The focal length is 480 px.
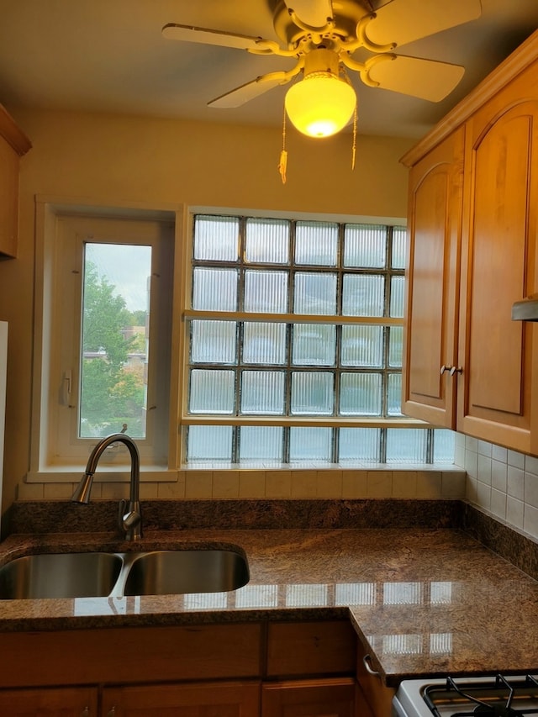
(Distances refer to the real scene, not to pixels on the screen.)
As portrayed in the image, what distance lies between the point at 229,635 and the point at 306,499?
2.21 ft

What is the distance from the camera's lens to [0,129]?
1.55 meters

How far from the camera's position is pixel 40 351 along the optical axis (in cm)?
177

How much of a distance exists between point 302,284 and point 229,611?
4.17 feet

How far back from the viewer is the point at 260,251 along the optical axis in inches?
79.5

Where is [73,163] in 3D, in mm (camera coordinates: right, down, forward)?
(-725, -723, 1788)

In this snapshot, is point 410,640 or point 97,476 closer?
point 410,640

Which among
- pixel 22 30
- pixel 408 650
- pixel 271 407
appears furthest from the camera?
pixel 271 407

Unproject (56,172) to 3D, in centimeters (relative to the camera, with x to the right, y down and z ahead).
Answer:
(-78, -69, 178)

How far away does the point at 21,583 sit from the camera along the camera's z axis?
1609 mm

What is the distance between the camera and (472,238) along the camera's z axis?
1.36 metres

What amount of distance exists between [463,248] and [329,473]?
98 centimetres

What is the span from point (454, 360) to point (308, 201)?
872 millimetres

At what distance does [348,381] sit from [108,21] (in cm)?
147

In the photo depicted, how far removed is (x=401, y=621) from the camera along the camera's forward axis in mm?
1196

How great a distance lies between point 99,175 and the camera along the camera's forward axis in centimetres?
180

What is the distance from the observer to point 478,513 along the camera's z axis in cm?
181

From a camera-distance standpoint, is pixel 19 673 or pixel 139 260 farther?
pixel 139 260

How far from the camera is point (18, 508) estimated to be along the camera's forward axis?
1734mm

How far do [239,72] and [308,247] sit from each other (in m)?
0.73

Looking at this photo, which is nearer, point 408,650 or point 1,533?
point 408,650

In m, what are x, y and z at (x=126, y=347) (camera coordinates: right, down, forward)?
(-0.57, -0.04, 1.94)

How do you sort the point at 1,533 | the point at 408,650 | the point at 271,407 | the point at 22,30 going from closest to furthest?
the point at 408,650
the point at 22,30
the point at 1,533
the point at 271,407
